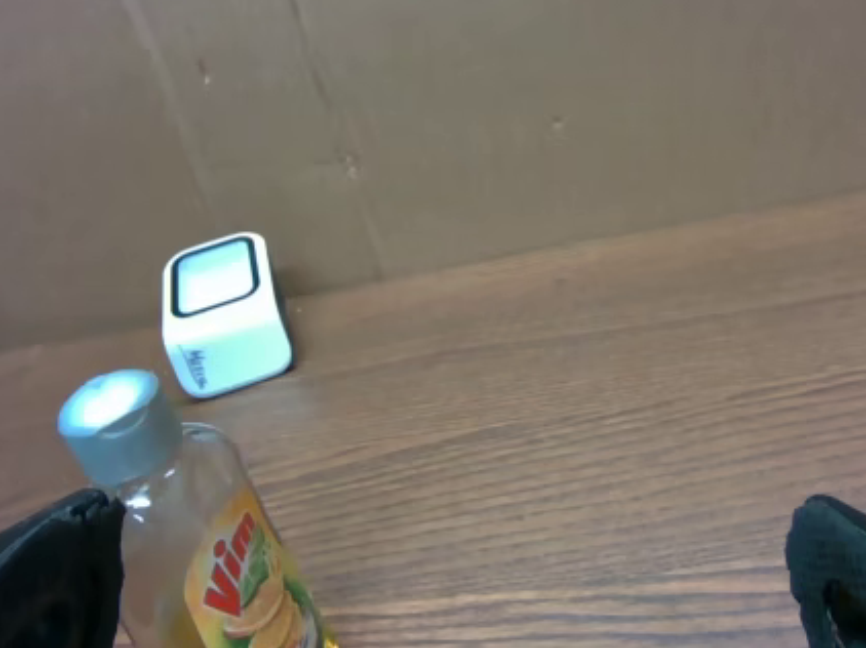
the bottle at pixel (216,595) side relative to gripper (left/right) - Left.
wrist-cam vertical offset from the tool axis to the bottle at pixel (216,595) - Down: 11.5 cm.
